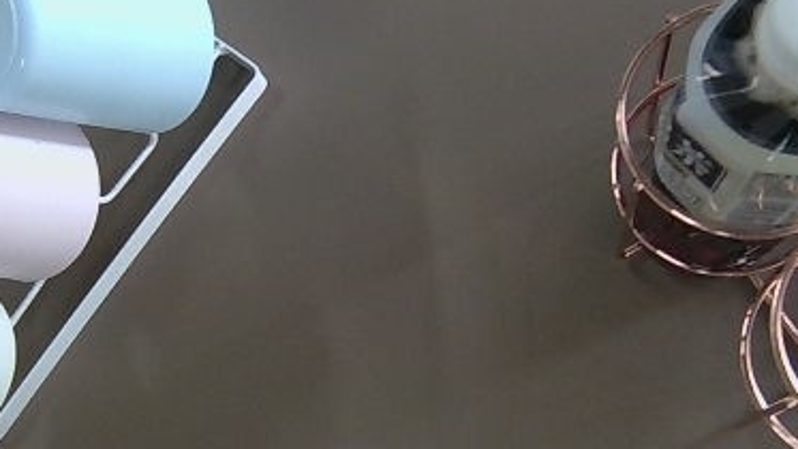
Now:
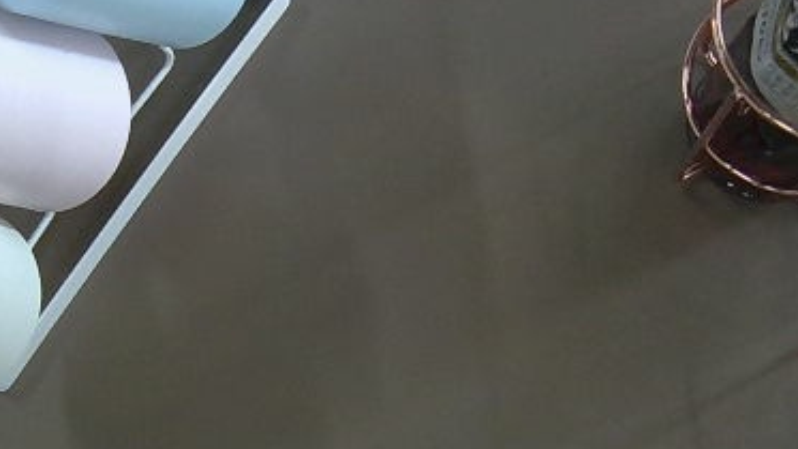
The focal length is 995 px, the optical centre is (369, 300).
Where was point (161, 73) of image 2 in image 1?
[145, 151]
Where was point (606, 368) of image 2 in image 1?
[550, 435]
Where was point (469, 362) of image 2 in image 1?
[421, 425]
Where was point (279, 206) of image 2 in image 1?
[250, 274]
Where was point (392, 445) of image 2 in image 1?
out of view
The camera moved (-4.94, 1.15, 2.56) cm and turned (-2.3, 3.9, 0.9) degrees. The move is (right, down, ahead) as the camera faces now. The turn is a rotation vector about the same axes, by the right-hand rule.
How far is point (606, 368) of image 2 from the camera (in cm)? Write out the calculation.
In image 1: (550, 435)
Lens distortion: small
Without the rotation = (550, 435) rotated by (2.3, -3.9, -0.9) degrees = (482, 391)
Shift in x = 482 - 606 = -124 px
Pixels from centre = 482 - 369 = 113 px
Depth = (focal length × move right - pixels from centre × move ahead) / shift = (995 × (-4.94) - 113 × 2.56) / (-124) = (-4915.3 - 289.28) / (-124) = -5204.58 / (-124) = 42.0 cm
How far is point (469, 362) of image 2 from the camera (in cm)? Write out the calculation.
In image 1: (421, 425)
Lens distortion: small
Without the rotation = (421, 425) rotated by (2.3, -3.9, -0.9) degrees = (355, 384)
Shift in x = 355 - 469 = -114 px
Pixels from centre = 355 - 369 = -14 px
Depth = (focal length × move right - pixels from centre × move ahead) / shift = (995 × (-4.94) - (-14) × 2.56) / (-114) = (-4915.3 - (-35.84)) / (-114) = -4879.46 / (-114) = 42.8 cm
